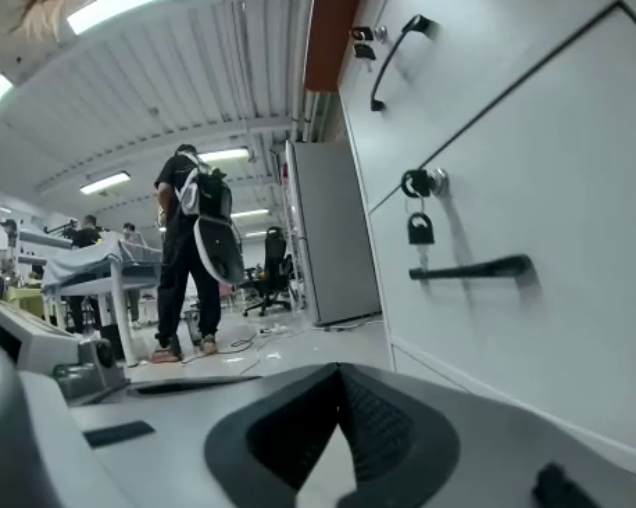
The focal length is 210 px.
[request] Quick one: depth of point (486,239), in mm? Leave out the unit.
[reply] 105
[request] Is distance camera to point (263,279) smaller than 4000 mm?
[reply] yep
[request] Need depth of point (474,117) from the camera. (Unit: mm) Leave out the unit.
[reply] 95
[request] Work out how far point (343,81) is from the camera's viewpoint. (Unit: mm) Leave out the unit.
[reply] 299
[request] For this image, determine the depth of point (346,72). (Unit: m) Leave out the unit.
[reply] 0.279
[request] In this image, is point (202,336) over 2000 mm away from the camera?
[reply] nope
